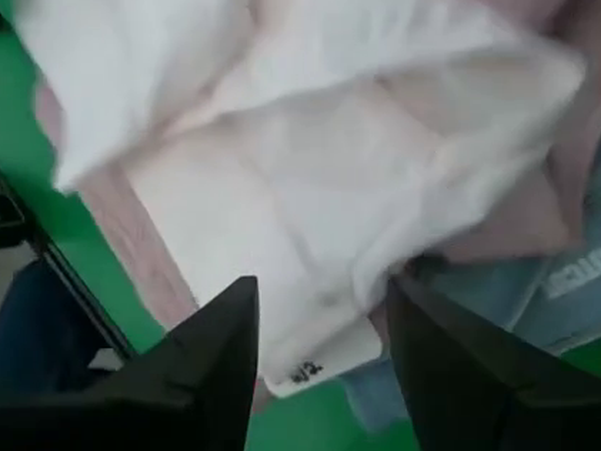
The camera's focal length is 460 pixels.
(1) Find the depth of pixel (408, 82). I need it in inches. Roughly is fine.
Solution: 5 inches
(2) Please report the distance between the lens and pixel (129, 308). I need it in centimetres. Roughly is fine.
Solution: 36 centimetres
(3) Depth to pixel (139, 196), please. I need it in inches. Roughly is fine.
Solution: 8 inches
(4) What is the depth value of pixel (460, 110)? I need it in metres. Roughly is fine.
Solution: 0.13 metres
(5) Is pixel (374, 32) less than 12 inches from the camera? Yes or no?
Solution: yes
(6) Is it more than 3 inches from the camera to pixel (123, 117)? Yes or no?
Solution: yes
